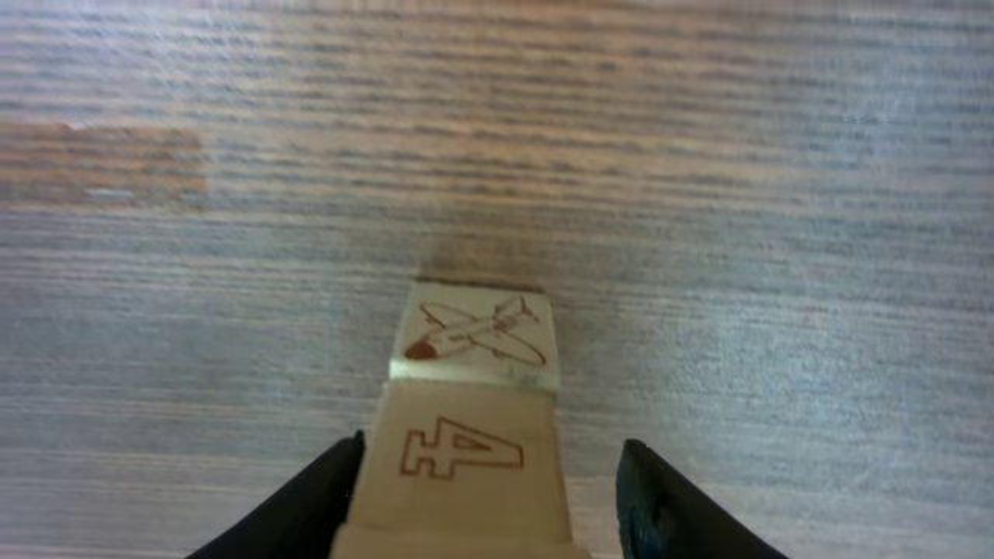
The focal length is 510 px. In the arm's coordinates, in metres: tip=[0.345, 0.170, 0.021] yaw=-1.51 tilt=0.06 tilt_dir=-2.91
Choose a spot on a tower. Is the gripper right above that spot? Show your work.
Tower: at (465, 435)
Where the gripper would land: (491, 358)
Offset right in the image ≈ -0.004 m
Offset up in the image ≈ 0.017 m, after correcting for the viewing angle (in raw pixels, the point is below the landing spot)
Image right, in the arm's axes = (cos(yaw), sin(yaw)) = (cos(-1.51), sin(-1.51)) = (0.061, -0.998)
Image up, in the arm's axes = (-sin(yaw), cos(yaw)) = (0.998, 0.061)
Move = offset right * image right + offset up * image up = -0.004 * (0.061, -0.998) + 0.017 * (0.998, 0.061) = (0.017, 0.005) m
New position = tip + move = (0.345, 0.170) + (0.017, 0.005) = (0.362, 0.175) m
Distance to move = sqrt(0.017^2 + 0.005^2) = 0.018 m
Lined up (within 0.02 m)? 0.018 < 0.02, so yes
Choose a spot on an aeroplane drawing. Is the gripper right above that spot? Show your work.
Aeroplane drawing: at (472, 336)
Where the gripper would land: (491, 358)
Offset right in the image ≈ -0.004 m
Offset up in the image ≈ 0.020 m
Image right, in the arm's axes = (cos(yaw), sin(yaw)) = (cos(-1.51), sin(-1.51)) = (0.061, -0.998)
Image up, in the arm's axes = (-sin(yaw), cos(yaw)) = (0.998, 0.061)
Move = offset right * image right + offset up * image up = -0.004 * (0.061, -0.998) + 0.020 * (0.998, 0.061) = (0.020, 0.005) m
New position = tip + move = (0.345, 0.170) + (0.020, 0.005) = (0.365, 0.175) m
Distance to move = sqrt(0.020^2 + 0.005^2) = 0.021 m
Lined up (within 0.02 m)? 0.021 >= 0.02, so no
